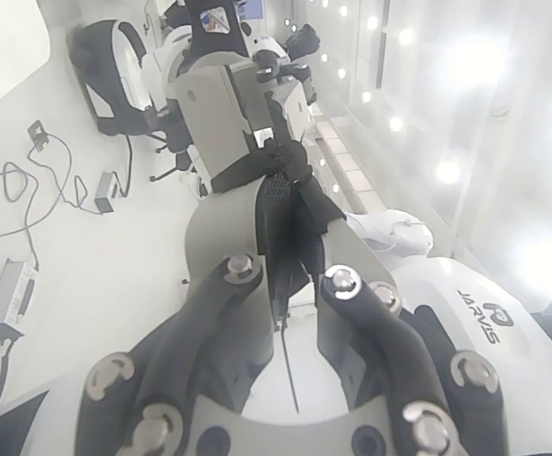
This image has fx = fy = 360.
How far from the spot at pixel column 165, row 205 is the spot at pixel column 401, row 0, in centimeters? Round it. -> Roughly 496 centimeters.
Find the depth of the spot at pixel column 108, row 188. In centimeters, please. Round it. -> Depth: 247 centimeters.
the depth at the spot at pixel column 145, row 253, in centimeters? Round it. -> About 322 centimeters.
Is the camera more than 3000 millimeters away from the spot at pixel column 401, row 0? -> Yes
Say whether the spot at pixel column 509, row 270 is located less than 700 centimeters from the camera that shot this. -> Yes
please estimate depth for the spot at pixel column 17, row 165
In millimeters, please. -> That's 1616 millimeters.
